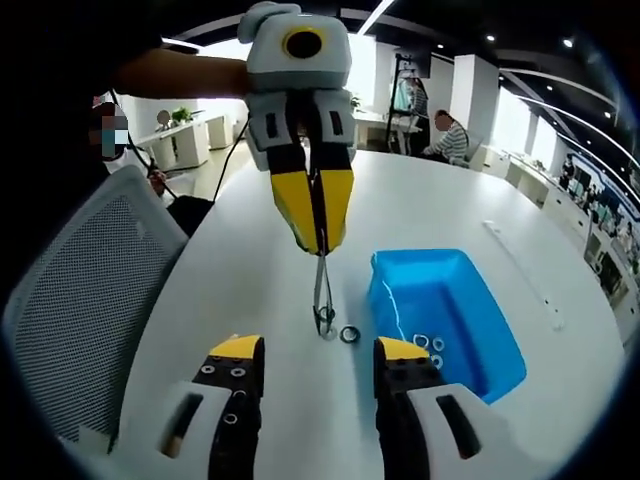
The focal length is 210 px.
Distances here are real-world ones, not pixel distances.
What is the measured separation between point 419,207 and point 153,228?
474 mm

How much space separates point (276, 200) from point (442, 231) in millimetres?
324

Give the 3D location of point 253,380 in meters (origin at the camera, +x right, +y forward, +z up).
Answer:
(-0.027, 0.069, -0.055)

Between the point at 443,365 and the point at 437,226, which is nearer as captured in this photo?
the point at 443,365

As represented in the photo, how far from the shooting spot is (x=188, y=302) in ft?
0.66

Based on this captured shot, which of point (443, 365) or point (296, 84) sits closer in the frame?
point (296, 84)

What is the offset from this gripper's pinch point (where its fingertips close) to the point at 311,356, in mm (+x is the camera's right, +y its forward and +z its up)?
(-13, 45, -38)

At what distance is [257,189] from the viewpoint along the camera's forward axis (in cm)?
42.2

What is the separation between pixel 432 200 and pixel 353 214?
0.713 feet

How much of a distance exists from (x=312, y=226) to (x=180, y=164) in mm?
3736

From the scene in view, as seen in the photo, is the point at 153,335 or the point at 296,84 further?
the point at 153,335

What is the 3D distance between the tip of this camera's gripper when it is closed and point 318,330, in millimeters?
69

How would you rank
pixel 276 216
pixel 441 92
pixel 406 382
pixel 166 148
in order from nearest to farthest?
pixel 406 382 → pixel 276 216 → pixel 166 148 → pixel 441 92

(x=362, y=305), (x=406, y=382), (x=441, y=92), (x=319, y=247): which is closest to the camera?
(x=406, y=382)

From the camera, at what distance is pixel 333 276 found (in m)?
0.25

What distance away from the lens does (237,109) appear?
137.01 inches

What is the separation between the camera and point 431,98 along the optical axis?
289.8cm

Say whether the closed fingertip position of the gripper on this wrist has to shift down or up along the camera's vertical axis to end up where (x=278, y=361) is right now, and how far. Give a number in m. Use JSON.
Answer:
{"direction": "down", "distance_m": 0.041}

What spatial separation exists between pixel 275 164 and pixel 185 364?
0.628ft

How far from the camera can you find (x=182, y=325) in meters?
0.18

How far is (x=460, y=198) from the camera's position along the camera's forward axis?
0.46 metres

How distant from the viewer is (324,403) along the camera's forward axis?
0.445 feet

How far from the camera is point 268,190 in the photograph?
418 mm

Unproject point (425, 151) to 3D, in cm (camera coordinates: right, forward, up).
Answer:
(109.1, 187.6, 97.8)

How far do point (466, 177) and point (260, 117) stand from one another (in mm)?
780

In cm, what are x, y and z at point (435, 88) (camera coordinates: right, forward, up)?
(216.6, 276.0, 296.9)

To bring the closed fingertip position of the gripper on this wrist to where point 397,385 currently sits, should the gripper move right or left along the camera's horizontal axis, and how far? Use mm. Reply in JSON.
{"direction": "right", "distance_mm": 24}
